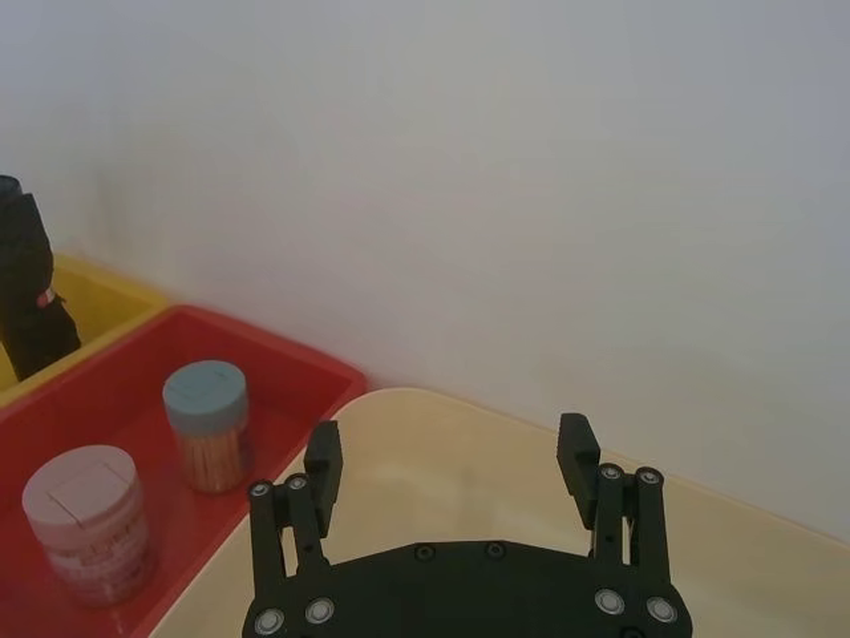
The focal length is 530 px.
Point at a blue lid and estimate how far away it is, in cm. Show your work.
Position in the image: (205, 395)
Edge pixels: (164, 398), (246, 398)
Size in the image = 246 - 164 = 82 px
Physical size ≈ 4.9 cm
Depth = focal length * physical size / size in the image = 530 * 4.9 / 82 = 31.7 cm
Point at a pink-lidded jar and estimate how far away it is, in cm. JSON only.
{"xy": [84, 511], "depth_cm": 25.2}
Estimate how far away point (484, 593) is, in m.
0.102
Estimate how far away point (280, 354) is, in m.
0.390
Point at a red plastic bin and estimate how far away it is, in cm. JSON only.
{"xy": [108, 399], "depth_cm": 37.4}
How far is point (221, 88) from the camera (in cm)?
33.1
